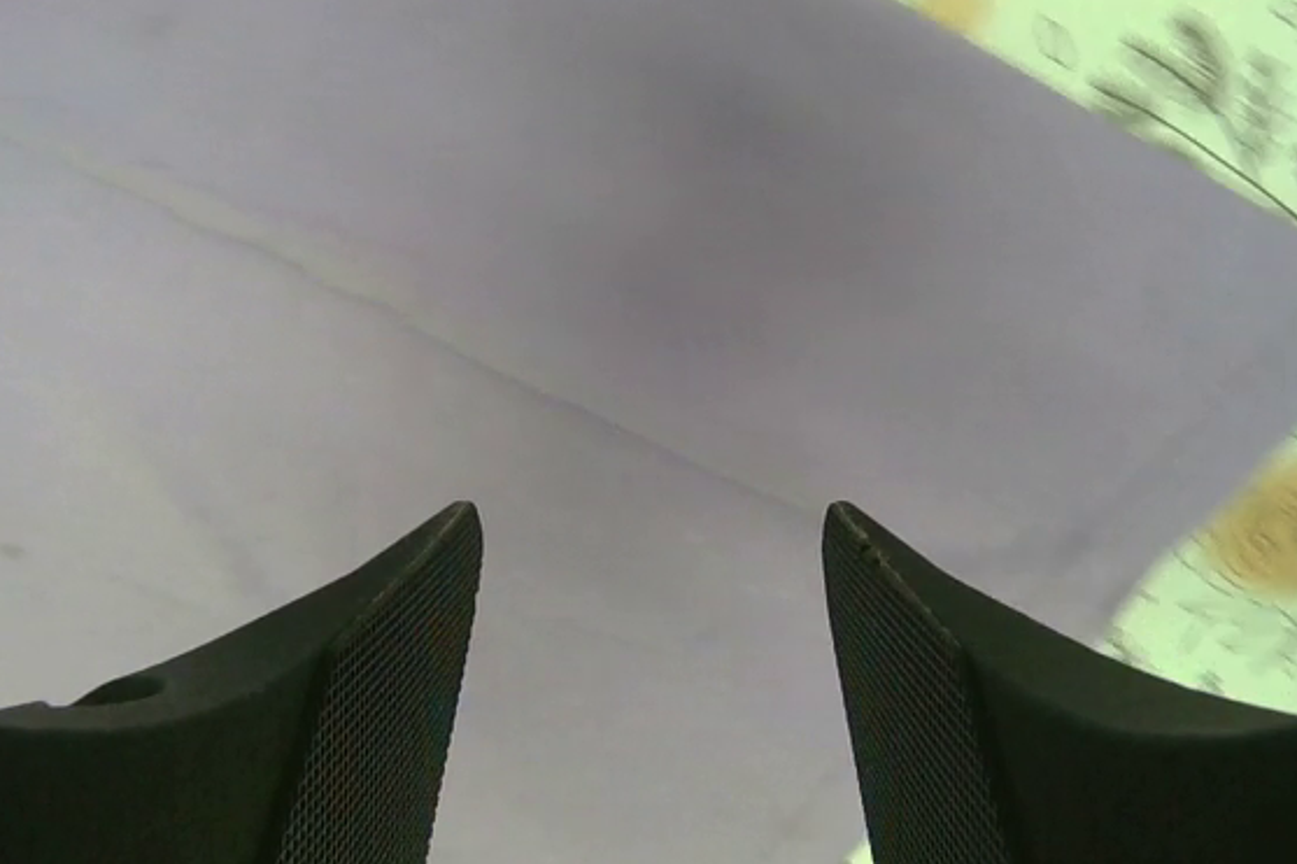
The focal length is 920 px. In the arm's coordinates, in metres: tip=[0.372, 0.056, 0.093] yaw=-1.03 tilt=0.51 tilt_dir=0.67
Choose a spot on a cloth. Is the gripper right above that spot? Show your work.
Cloth: pixel (378, 185)
Going straight down, the gripper lands at: (678, 362)
Gap right in the picture: about -0.071 m
Gap up in the picture: about 0.043 m
Picture right, in the arm's axes = (cos(yaw), sin(yaw)) = (cos(-1.03), sin(-1.03)) = (0.515, -0.857)
Picture up, in the arm's axes = (-sin(yaw), cos(yaw)) = (0.857, 0.515)
Move = gap right * picture right + gap up * picture up = -0.071 * (0.515, -0.857) + 0.043 * (0.857, 0.515) = (0.000, 0.083) m
New position = tip + move = (0.372, 0.056) + (0.000, 0.083) = (0.372, 0.139) m
Distance to move = sqrt(0.000^2 + 0.083^2) = 0.083 m
Lined up (within 0.02 m)? 0.083 >= 0.02, so no
